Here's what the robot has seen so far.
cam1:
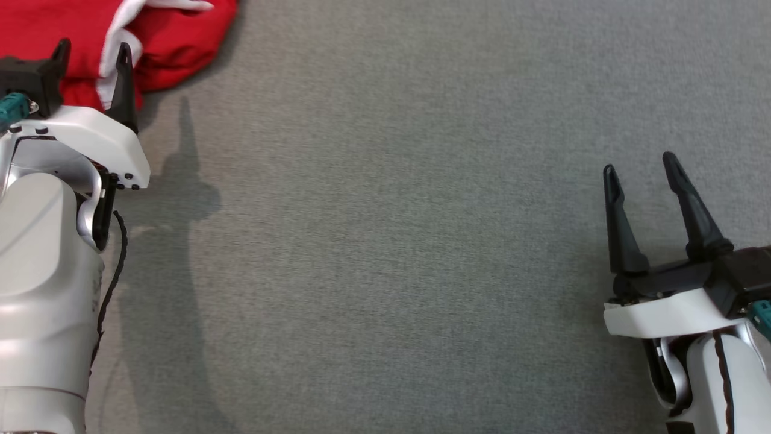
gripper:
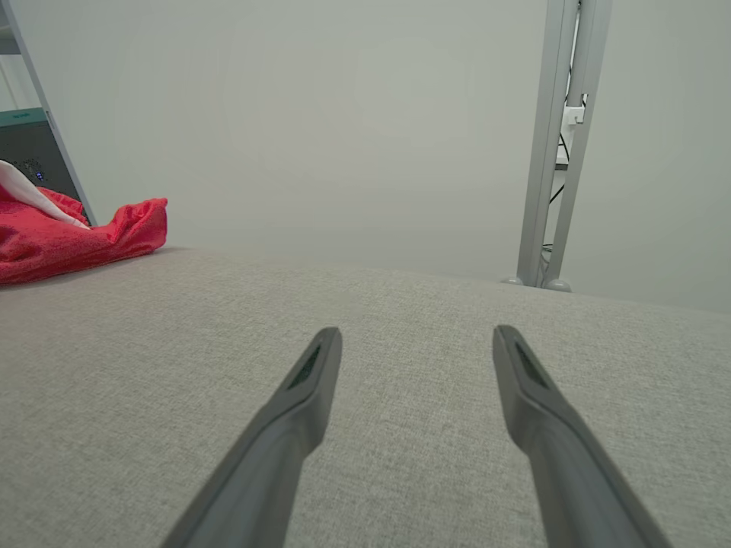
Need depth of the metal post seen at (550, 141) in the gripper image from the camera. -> approximately 470 millimeters
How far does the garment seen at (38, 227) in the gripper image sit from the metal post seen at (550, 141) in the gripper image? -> approximately 552 millimeters
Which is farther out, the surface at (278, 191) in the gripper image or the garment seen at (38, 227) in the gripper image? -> the surface at (278, 191) in the gripper image
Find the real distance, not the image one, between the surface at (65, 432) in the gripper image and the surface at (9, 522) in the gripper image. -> approximately 43 millimeters
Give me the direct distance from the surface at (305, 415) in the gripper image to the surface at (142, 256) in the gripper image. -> approximately 404 millimeters
